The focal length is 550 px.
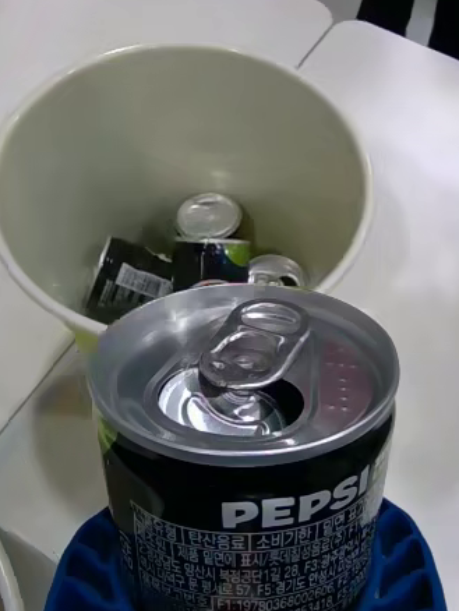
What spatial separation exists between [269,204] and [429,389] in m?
0.220

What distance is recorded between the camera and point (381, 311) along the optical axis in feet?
1.689

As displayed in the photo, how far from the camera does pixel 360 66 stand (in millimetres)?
676

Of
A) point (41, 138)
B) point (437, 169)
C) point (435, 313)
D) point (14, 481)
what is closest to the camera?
point (41, 138)

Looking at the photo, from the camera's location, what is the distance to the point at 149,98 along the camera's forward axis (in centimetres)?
36.7

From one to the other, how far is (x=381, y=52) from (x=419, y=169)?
0.191 metres

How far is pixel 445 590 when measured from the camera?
400mm

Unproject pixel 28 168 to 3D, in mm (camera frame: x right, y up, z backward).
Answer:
(-117, 80, -330)

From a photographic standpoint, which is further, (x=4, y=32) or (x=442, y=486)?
(x=4, y=32)

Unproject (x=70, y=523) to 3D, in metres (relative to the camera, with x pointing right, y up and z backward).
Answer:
(-0.124, -0.170, -0.422)

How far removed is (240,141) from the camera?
0.390 metres

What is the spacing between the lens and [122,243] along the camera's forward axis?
385 mm

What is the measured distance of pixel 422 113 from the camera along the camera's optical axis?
64.0 centimetres

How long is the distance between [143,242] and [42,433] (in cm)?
17.9

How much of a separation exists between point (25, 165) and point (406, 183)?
1.344ft

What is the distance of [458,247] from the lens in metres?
0.551

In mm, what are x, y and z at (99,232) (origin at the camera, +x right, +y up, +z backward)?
(-95, 53, -411)

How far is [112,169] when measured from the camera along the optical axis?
393 mm

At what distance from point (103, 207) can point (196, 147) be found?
0.079 m

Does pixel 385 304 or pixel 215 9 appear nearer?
pixel 385 304

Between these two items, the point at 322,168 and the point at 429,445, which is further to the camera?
the point at 429,445

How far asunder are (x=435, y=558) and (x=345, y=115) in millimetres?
335

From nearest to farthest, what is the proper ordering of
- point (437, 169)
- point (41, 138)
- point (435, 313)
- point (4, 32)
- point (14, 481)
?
point (41, 138) < point (14, 481) < point (435, 313) < point (437, 169) < point (4, 32)
